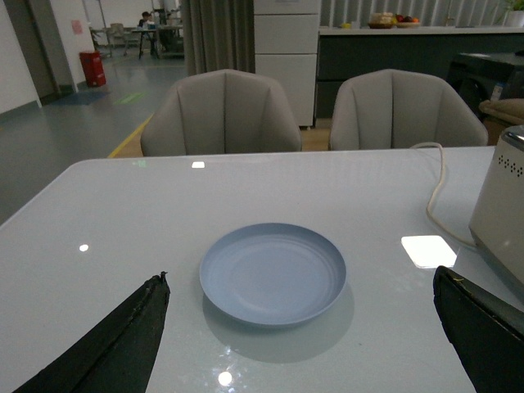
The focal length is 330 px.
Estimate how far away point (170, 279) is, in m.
0.462
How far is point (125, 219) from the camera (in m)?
0.605
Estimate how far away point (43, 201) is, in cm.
66.9
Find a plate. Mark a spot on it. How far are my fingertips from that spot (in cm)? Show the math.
Where the fingertips would meet: at (291, 269), depth ≈ 10.2 cm
Plate: at (273, 272), depth ≈ 47.0 cm
Ahead = object depth - fingertip depth = 47.0 - 10.2 = 36.8 cm
Right of the fingertips ≈ 0.6 cm
Down from the fingertips ≈ 8.1 cm
Straight-line distance = √(ahead² + right² + down²) = √(36.8² + 0.6² + 8.1²) = 37.7 cm
